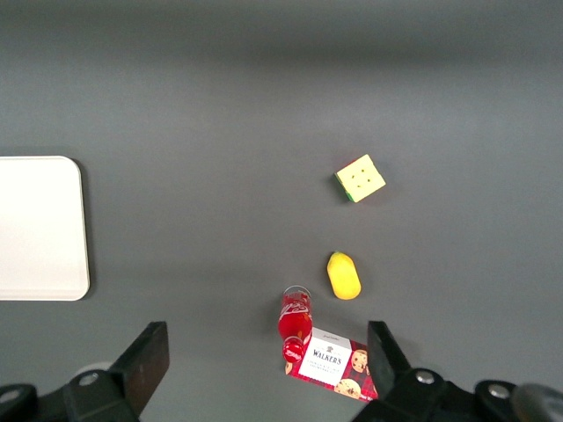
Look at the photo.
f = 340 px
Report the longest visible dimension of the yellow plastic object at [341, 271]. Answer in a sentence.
My estimate is 82 millimeters.
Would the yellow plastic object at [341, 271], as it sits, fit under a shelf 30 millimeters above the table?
no
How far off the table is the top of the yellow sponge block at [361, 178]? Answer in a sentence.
Its top is 58 millimeters up.
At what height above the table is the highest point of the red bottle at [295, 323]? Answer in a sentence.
It reaches 185 millimeters.
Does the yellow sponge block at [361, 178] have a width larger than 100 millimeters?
no
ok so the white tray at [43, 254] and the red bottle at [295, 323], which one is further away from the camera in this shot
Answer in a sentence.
The white tray is further away.
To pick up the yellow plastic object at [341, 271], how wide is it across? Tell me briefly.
Maybe 44 millimeters.
